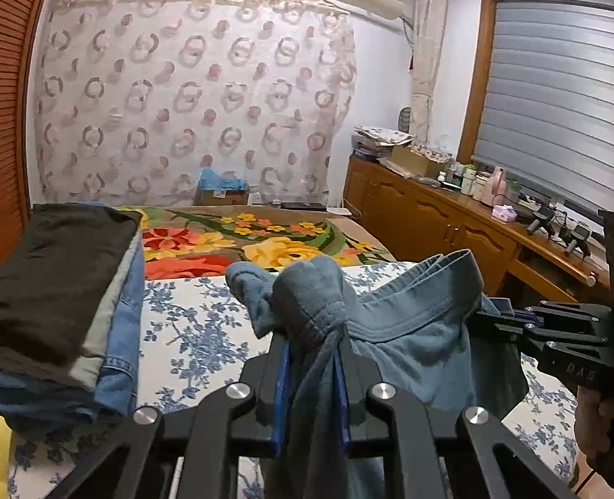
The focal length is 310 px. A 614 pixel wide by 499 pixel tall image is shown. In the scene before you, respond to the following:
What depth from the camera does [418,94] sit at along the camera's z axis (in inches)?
76.48

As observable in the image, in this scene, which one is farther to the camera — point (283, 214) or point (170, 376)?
point (283, 214)

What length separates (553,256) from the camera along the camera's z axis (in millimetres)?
987

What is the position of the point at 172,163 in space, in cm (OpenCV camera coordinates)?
(-89.7, -57.3, 184.6)

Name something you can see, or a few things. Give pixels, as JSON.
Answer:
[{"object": "shuttered window", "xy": [575, 107]}, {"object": "ring-patterned curtain", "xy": [194, 93]}]

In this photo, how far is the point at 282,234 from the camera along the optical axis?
130.0 centimetres

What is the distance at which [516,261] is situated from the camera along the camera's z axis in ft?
3.797

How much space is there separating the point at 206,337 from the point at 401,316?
9.53 inches

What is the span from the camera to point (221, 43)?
1594 millimetres

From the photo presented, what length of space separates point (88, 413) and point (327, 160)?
7.381 ft

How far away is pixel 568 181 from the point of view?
120.9 centimetres

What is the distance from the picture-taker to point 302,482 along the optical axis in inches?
3.98

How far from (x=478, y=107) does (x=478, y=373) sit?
2.105m

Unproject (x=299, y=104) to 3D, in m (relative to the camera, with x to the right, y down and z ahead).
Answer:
(-0.053, -1.018, 1.980)

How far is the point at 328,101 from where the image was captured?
202.5 centimetres

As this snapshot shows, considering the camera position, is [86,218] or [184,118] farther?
[184,118]

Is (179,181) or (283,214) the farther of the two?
(179,181)

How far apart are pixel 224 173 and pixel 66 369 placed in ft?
6.611
